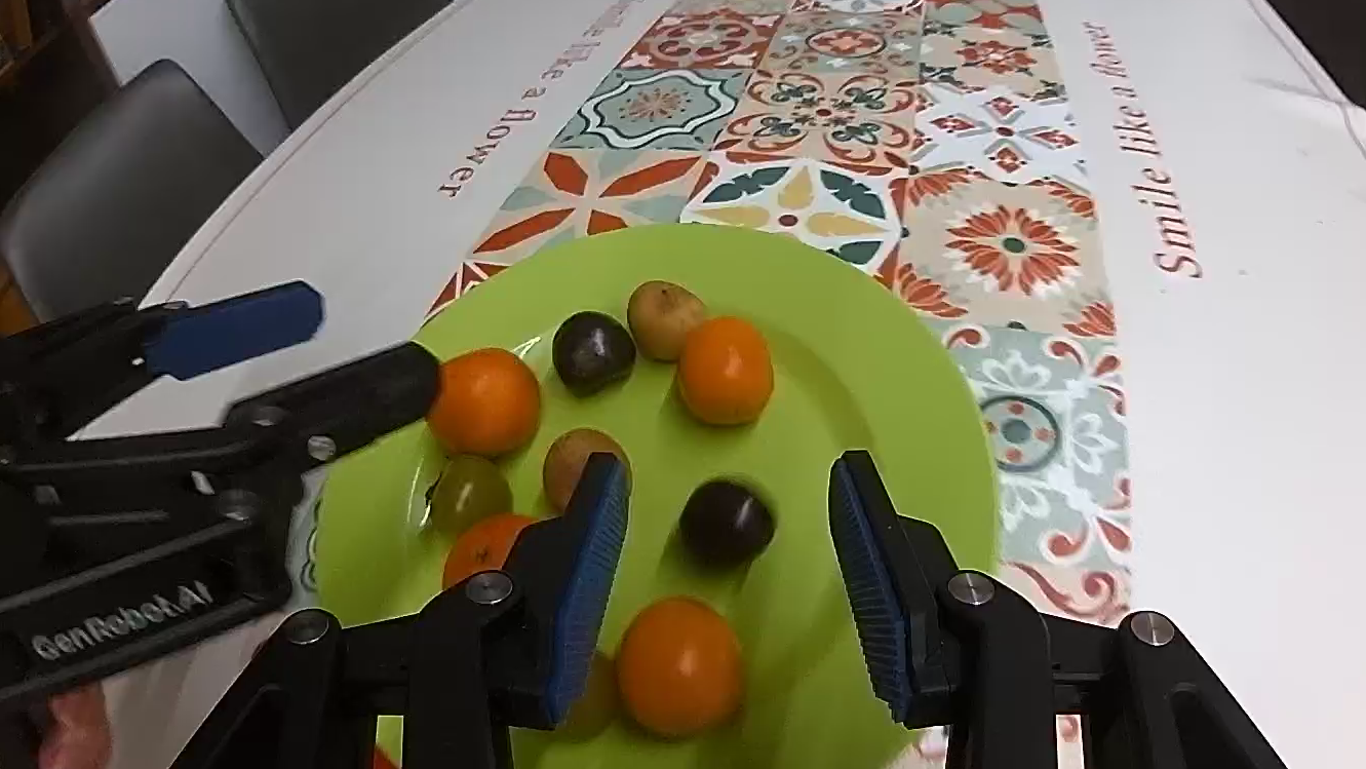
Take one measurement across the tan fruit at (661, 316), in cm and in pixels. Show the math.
Actual size ≈ 2.5 cm
Opposite edges: (640, 347), (682, 287)
Size in the image = √((682 − 640)² + (347 − 287)²) = 73 px
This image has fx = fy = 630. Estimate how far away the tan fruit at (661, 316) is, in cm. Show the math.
Depth = focal length × actual size / size in the image = 630 × 2.5 / 73 = 21.6 cm
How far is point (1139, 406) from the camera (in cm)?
19.0
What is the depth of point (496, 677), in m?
0.064
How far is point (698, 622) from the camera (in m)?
0.138
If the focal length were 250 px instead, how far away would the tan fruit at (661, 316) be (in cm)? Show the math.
Depth = focal length × actual size / size in the image = 250 × 2.5 / 73 = 8.6 cm
